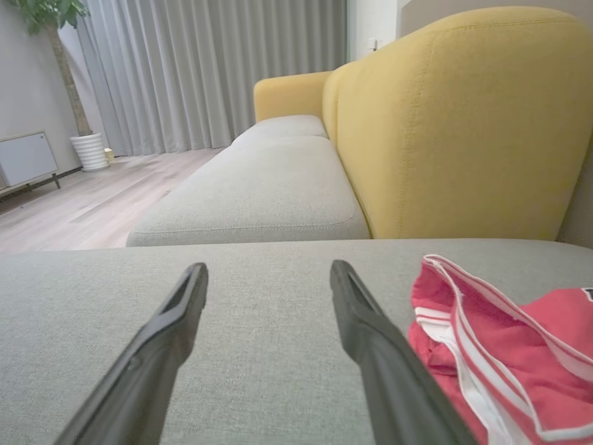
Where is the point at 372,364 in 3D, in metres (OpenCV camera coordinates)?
(0.018, 0.035, 0.074)

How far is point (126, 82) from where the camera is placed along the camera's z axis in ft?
11.747

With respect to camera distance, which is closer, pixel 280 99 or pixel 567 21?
pixel 567 21

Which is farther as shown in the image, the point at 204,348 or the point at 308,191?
the point at 308,191

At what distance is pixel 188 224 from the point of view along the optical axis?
2.169ft

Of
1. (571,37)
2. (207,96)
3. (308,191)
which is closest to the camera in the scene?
(571,37)

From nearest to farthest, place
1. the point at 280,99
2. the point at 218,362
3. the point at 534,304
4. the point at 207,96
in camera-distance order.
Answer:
the point at 218,362
the point at 534,304
the point at 280,99
the point at 207,96

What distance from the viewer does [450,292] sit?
276 millimetres

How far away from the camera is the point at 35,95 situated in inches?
106.84

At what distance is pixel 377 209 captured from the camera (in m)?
0.666

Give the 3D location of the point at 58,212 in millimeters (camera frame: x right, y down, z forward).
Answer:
(-1632, -77, 1926)

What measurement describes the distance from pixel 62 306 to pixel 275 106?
2739 millimetres

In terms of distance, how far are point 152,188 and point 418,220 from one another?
2198mm

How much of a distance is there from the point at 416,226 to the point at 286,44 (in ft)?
11.386

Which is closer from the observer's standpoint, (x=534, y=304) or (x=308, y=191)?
(x=534, y=304)

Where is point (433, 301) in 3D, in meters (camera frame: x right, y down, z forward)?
(0.120, 0.070, 0.276)

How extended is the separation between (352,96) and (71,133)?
3406mm

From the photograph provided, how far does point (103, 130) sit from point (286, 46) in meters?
2.503

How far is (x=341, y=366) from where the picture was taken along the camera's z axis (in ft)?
0.800

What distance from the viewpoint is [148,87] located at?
11.844 ft

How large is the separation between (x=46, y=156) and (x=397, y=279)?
3.083 m

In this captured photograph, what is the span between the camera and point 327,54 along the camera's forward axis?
3.483 meters

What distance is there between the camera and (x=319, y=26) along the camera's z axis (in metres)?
3.379
